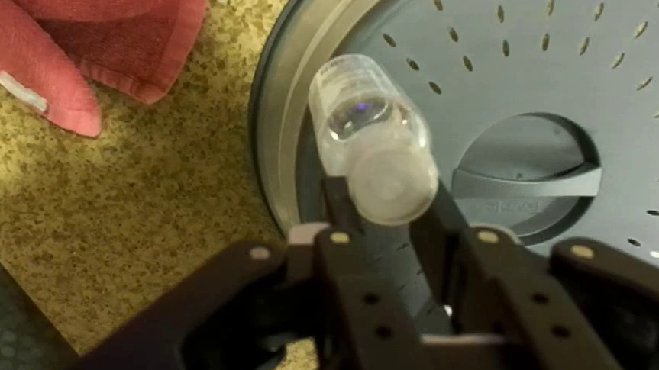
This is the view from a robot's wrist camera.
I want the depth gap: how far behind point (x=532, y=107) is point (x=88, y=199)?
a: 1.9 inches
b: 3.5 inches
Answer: b
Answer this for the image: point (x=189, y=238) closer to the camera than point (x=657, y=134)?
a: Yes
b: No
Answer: b
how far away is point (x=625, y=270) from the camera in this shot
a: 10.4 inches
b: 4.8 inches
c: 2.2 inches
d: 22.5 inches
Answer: b
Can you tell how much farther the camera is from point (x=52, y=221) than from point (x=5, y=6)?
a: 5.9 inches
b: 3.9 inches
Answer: b
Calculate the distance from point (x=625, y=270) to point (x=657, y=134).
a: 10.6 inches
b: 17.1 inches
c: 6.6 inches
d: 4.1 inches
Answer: c
